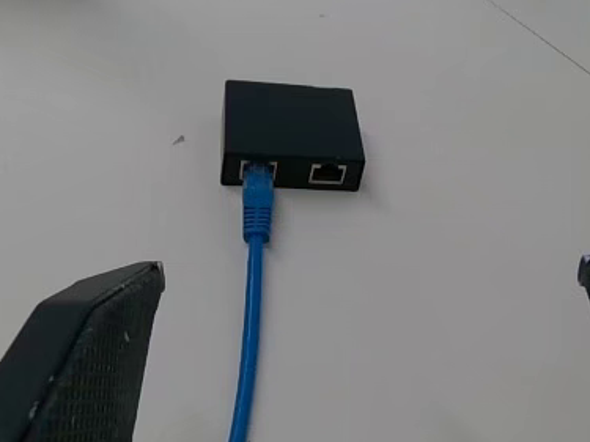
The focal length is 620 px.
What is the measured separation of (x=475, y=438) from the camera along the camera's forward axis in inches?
6.88

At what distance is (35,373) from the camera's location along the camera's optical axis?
6.6 centimetres

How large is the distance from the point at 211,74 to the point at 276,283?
0.393 ft

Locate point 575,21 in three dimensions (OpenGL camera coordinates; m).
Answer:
(0.176, 0.126, -0.384)

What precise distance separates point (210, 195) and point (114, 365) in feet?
0.520

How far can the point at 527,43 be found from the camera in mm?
357

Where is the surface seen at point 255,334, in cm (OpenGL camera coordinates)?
(-1.2, -3.5, -19.1)

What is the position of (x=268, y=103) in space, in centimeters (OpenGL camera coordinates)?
(-1.1, 4.8, -25.1)

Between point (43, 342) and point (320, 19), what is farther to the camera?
point (320, 19)

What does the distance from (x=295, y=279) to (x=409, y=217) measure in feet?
0.190

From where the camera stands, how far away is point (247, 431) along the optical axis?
17.1cm

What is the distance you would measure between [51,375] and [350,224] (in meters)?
0.178

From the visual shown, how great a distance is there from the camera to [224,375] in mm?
184

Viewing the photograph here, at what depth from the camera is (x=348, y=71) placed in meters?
0.304

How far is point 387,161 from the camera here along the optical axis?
0.264 metres

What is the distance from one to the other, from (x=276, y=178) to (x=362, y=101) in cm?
7.5

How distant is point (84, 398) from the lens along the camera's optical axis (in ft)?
0.232

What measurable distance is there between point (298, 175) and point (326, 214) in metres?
0.019

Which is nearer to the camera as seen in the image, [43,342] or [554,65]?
[43,342]

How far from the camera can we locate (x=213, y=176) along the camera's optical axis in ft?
0.797
